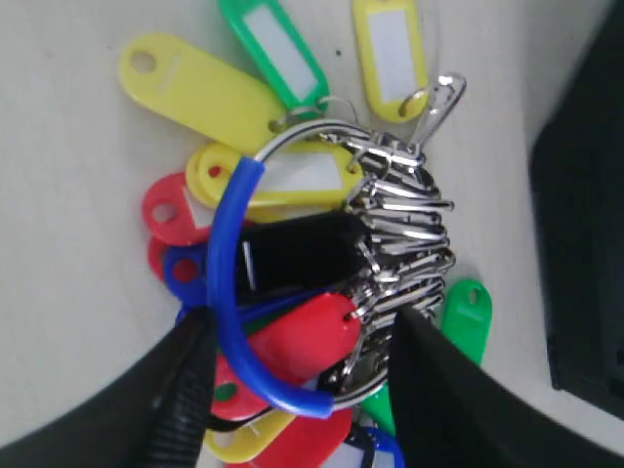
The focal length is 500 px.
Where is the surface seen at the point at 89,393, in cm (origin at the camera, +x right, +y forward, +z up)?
(-6.1, 14.3, -4.4)

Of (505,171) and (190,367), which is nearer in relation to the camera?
(190,367)

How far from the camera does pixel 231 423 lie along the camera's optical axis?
0.153 m

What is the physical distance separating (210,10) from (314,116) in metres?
0.041

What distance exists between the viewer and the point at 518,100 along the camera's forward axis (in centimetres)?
19.2

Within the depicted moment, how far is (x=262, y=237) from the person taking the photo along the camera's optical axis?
0.440 feet

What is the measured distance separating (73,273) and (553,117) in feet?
0.593

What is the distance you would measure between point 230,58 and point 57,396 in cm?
10.5

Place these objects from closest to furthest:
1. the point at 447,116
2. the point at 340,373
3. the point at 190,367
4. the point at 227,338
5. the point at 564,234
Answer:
the point at 190,367 → the point at 227,338 → the point at 340,373 → the point at 447,116 → the point at 564,234

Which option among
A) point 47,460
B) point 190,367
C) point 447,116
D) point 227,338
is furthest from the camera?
point 447,116

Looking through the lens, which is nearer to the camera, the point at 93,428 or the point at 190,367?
the point at 93,428

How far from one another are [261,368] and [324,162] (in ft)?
0.196

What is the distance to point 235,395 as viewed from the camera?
139 mm

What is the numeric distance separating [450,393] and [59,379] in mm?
107

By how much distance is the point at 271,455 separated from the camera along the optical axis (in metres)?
0.160

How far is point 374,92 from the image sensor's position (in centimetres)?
16.2

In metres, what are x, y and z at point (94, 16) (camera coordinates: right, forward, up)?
(-0.056, 0.129, 0.056)

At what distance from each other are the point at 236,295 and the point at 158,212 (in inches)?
1.25

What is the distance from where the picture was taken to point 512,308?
0.206 meters

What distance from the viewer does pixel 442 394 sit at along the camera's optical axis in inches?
3.34

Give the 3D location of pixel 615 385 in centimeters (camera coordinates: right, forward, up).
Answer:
(11.5, 19.7, -5.7)

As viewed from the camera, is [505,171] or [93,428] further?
[505,171]

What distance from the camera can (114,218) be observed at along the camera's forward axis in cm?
13.8
